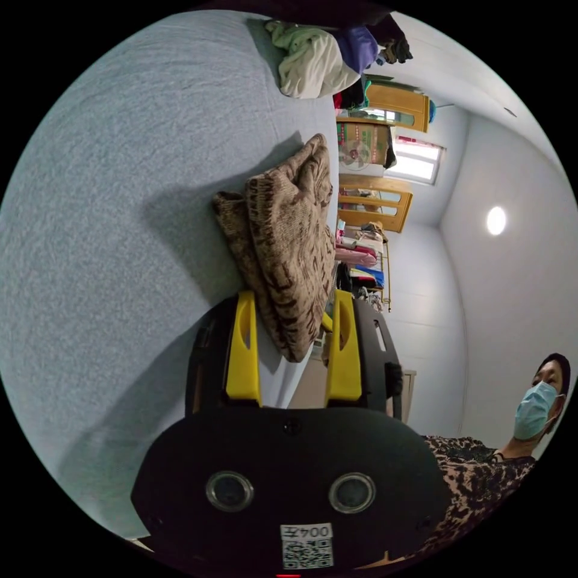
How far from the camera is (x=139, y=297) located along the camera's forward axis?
76mm

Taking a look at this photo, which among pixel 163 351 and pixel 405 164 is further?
pixel 405 164

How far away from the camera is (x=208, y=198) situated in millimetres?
114

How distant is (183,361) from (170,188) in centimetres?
12.9

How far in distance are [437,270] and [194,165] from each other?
405.2cm

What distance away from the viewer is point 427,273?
8.918 ft

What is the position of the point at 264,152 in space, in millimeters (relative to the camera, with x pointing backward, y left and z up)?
(-164, 33, 175)

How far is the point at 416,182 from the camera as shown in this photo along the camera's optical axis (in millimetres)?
2576

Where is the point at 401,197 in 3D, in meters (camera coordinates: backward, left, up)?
(-2.647, -2.216, 1.944)

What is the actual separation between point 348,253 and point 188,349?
2787mm

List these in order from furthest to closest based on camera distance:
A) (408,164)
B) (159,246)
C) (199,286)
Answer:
(408,164) → (199,286) → (159,246)

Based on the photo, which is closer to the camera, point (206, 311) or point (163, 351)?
point (163, 351)

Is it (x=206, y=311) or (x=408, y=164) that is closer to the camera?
(x=206, y=311)

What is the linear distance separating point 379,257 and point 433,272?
130.6 centimetres

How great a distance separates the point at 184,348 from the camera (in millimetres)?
116

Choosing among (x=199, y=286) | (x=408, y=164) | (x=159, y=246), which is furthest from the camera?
(x=408, y=164)

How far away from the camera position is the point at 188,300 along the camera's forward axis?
0.116 meters

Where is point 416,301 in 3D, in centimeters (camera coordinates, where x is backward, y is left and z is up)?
(-255.5, -226.6, -12.5)

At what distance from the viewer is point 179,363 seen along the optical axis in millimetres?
110

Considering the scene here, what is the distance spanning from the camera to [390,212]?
123.52 inches

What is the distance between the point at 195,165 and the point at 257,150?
9.7 centimetres

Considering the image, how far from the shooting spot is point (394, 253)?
3085 mm

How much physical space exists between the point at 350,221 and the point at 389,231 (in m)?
0.977
